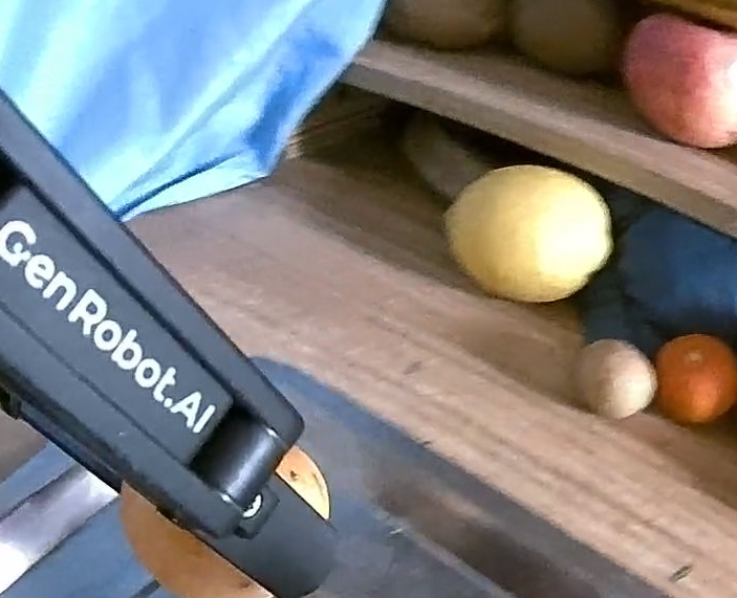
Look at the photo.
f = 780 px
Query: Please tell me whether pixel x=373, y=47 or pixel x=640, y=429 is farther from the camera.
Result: pixel x=373, y=47
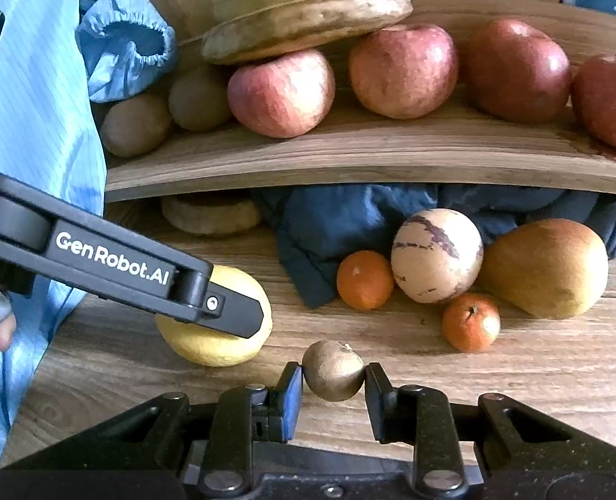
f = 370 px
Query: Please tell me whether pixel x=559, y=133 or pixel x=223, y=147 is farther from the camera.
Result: pixel x=223, y=147
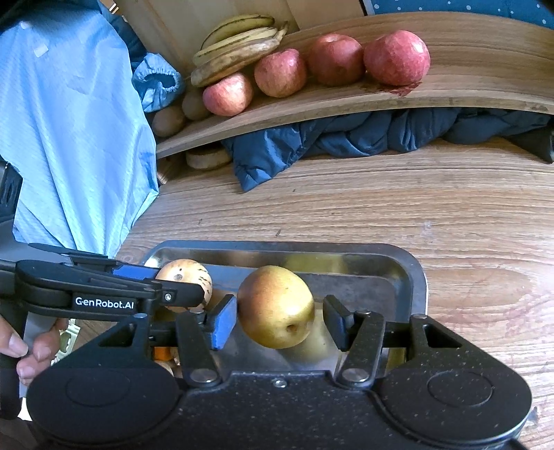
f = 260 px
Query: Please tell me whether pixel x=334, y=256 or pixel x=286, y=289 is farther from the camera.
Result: pixel x=334, y=256
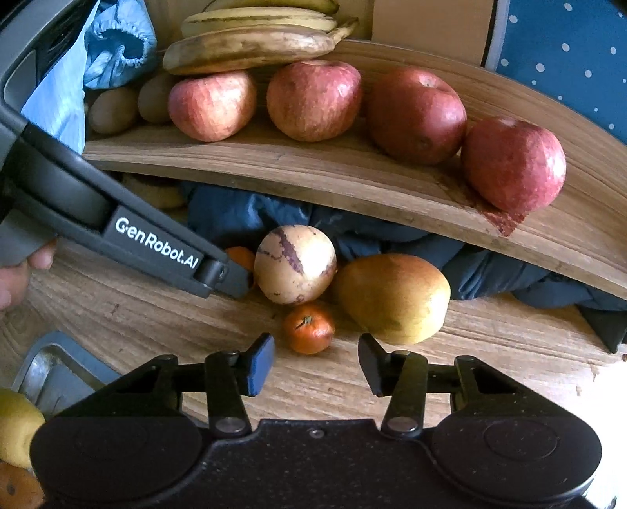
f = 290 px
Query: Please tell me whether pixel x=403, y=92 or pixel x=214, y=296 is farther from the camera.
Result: pixel x=214, y=296
